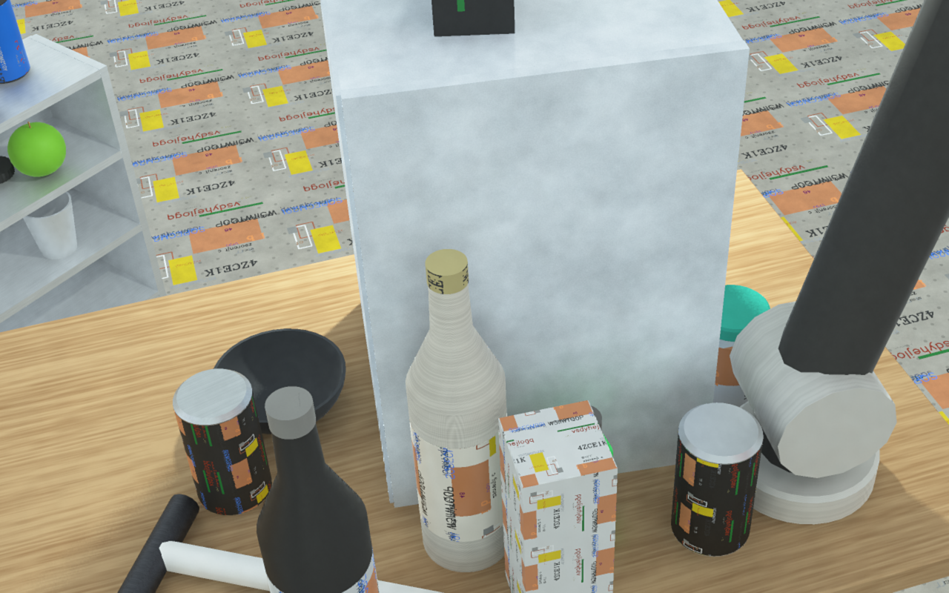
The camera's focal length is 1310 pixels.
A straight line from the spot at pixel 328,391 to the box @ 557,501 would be 37 centimeters long.
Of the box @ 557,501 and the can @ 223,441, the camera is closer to the box.
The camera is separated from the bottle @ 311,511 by 85 centimeters.
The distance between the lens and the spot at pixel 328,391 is 124 centimeters.
